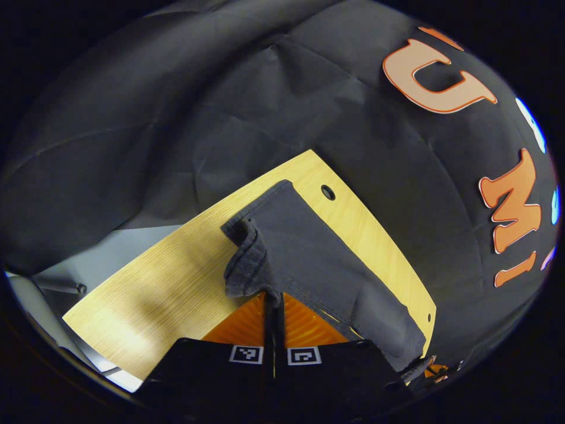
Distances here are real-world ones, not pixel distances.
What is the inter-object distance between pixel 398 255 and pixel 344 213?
0.355m

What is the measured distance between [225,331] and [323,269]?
1.009 ft

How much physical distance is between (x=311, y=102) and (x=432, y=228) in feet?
2.155

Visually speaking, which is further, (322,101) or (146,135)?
(322,101)

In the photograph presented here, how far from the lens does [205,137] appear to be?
559 millimetres

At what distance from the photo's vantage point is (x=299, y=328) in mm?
86

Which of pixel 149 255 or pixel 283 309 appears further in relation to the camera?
pixel 149 255

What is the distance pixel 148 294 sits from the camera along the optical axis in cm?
16.5

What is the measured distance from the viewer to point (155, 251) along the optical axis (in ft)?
0.649

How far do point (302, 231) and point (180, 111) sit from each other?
0.509 m

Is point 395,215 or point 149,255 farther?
point 395,215

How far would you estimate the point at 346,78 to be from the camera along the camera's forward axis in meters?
0.388

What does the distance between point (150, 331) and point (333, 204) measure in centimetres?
52.4

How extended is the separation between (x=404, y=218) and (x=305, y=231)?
17.24 inches

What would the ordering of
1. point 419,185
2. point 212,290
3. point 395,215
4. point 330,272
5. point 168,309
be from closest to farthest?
point 168,309 → point 212,290 → point 330,272 → point 419,185 → point 395,215

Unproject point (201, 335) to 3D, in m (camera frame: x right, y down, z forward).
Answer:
(-0.100, 0.177, 0.172)

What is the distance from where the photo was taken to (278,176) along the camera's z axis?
1.451 feet

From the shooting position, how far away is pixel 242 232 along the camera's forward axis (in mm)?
296

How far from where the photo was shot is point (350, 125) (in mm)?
494

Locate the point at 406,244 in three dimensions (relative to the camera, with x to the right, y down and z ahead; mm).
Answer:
(502, 146, 634)

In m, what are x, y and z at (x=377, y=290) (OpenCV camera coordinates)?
(0.255, 0.234, 0.415)

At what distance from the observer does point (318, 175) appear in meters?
0.564

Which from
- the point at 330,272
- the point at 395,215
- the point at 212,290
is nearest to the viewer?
the point at 212,290
